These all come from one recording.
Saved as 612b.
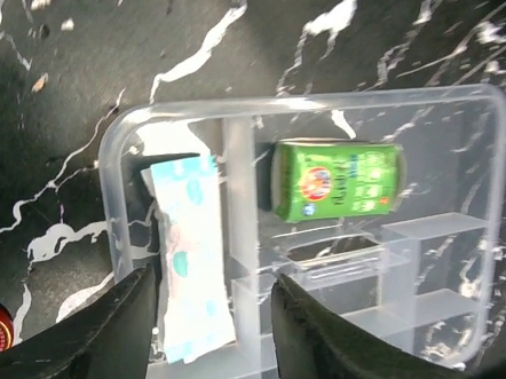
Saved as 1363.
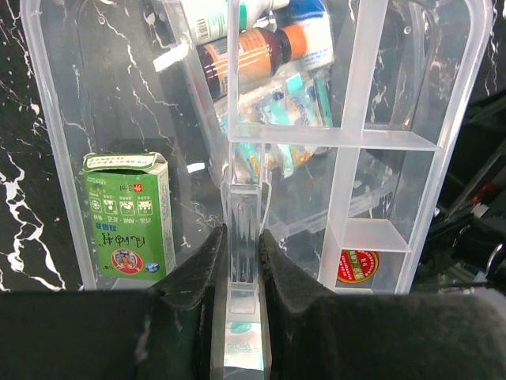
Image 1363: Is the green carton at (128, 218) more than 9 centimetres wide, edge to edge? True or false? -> False
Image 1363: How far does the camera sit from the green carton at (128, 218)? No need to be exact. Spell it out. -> Seventeen centimetres
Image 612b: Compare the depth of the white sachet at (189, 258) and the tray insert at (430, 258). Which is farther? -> The tray insert
